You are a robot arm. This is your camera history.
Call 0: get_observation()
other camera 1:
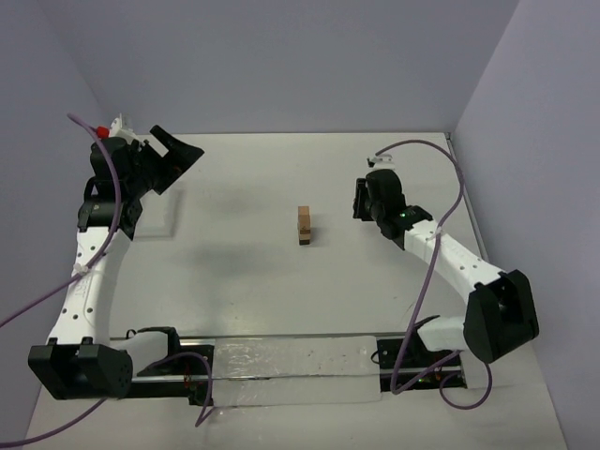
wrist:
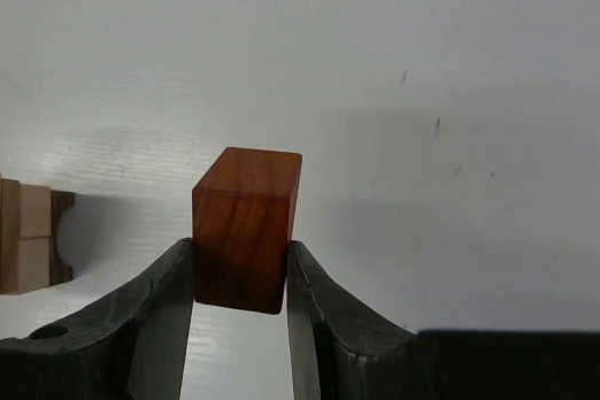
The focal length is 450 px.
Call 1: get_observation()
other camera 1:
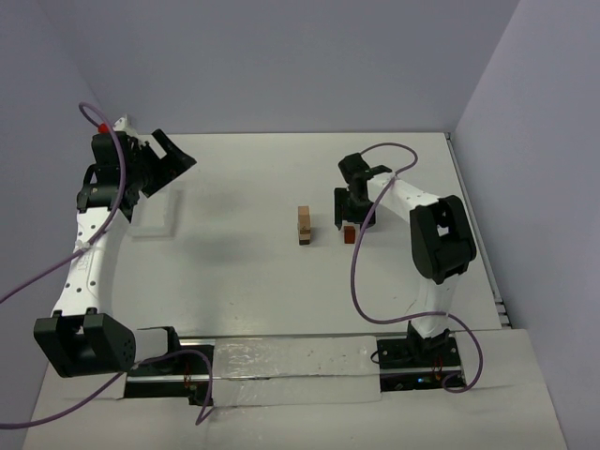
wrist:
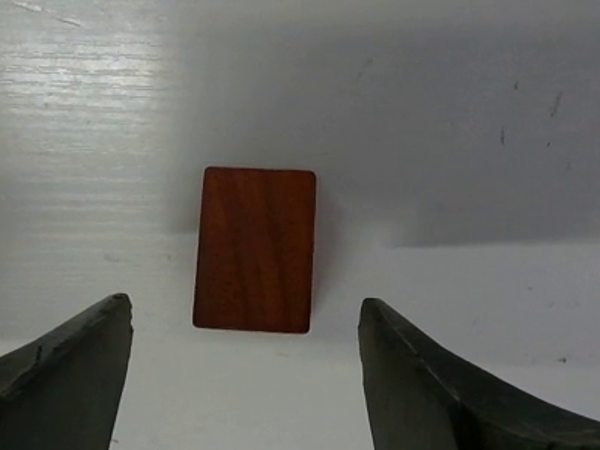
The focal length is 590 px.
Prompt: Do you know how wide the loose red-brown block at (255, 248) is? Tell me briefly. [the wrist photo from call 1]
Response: Something like 2.8 centimeters.

